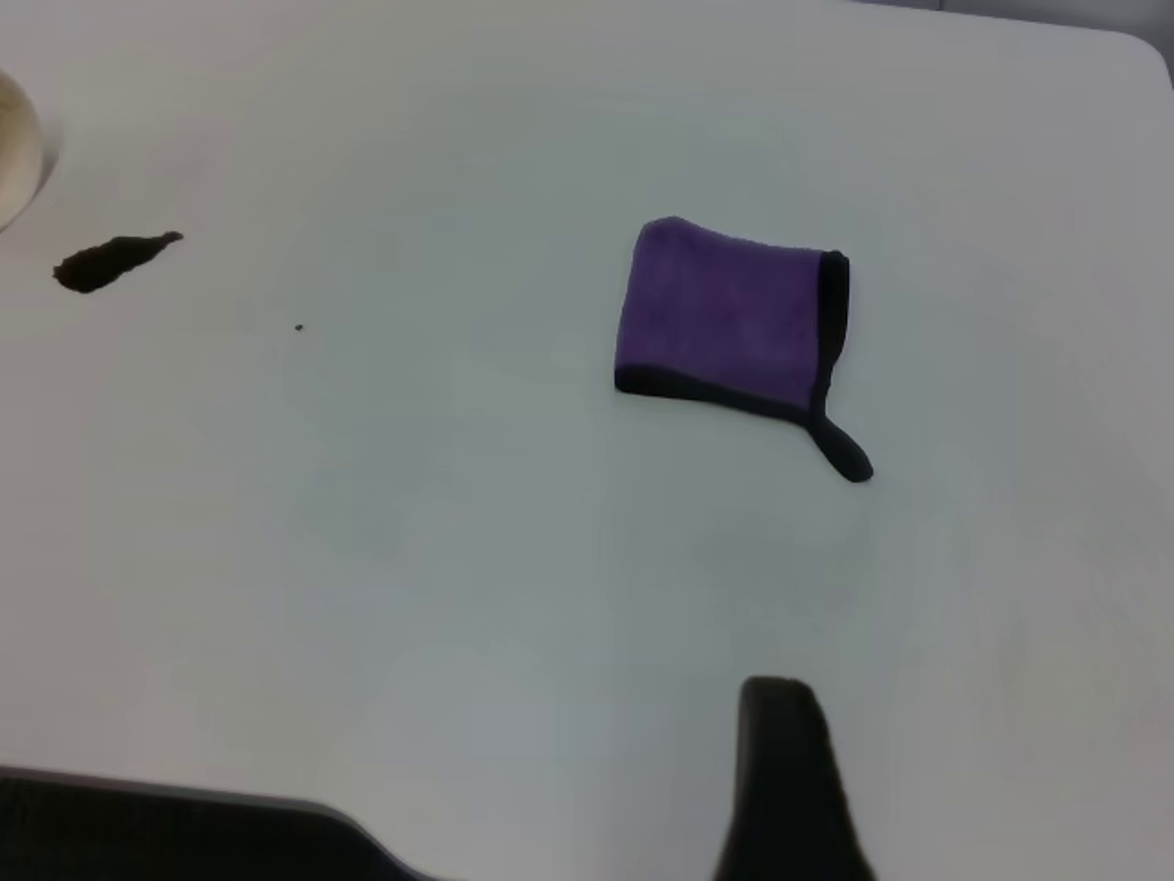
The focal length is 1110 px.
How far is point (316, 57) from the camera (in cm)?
70.9
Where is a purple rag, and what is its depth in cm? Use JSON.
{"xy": [723, 316], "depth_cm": 58.8}
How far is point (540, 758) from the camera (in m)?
0.47
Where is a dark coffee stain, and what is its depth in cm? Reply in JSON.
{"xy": [112, 261], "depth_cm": 61.1}
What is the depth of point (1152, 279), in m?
0.63
